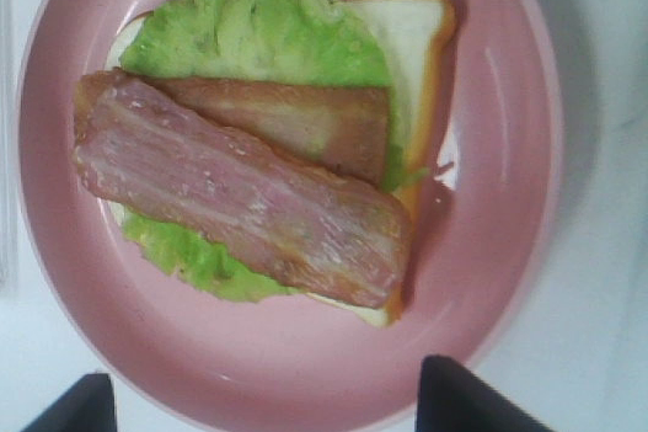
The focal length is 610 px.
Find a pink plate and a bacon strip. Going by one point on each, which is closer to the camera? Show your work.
Pink plate: at (285, 369), depth: about 24.8 cm
Bacon strip: at (316, 229), depth: about 20.0 cm
Depths: 20.0 < 24.8
Answer: bacon strip
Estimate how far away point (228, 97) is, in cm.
21.0
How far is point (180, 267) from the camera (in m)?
0.235
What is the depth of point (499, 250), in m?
0.196
